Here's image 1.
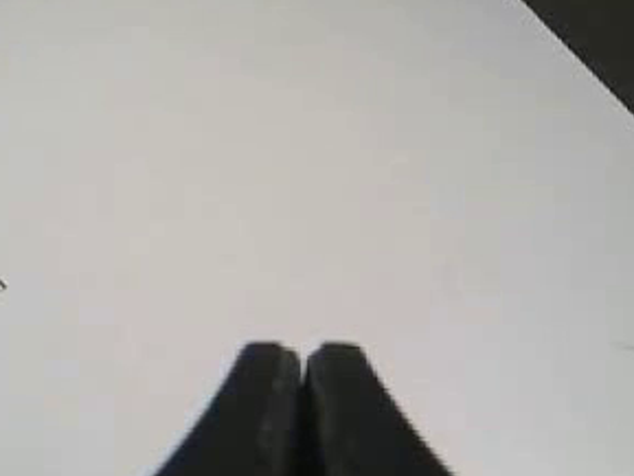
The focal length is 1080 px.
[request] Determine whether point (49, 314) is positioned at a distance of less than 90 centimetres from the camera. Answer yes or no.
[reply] yes
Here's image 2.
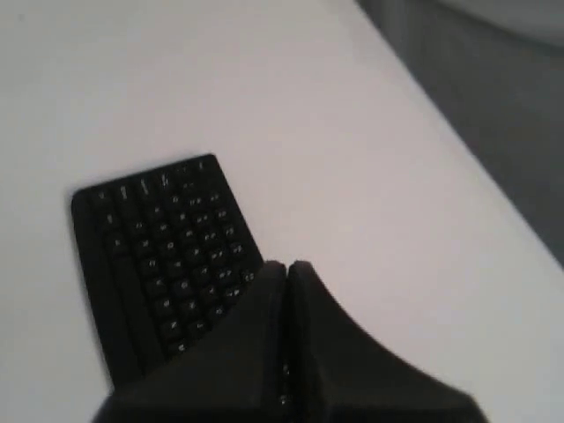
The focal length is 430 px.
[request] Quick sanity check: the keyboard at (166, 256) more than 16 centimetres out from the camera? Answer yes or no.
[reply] yes
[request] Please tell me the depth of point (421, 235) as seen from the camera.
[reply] approx. 48.4 centimetres
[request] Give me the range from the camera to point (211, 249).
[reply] approx. 40.2 centimetres
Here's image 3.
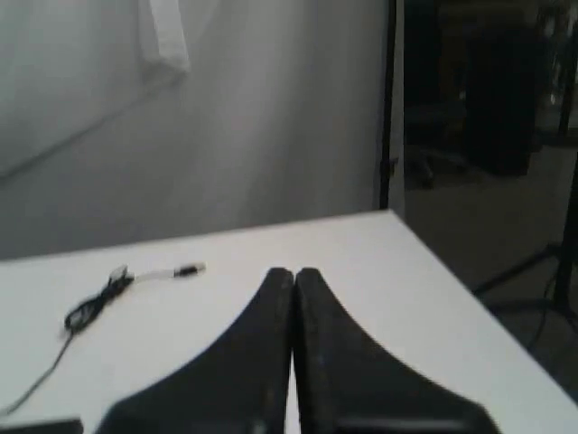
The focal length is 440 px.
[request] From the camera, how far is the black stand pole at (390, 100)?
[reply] approx. 109.4 centimetres
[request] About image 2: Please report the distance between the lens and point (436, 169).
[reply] approx. 54.4 centimetres
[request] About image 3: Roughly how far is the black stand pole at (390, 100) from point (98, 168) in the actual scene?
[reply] approx. 70.7 centimetres
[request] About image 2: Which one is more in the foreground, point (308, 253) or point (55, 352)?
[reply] point (55, 352)
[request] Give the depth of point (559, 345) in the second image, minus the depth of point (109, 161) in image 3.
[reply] -57.7 centimetres
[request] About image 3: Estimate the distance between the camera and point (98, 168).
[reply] approx. 102.0 centimetres
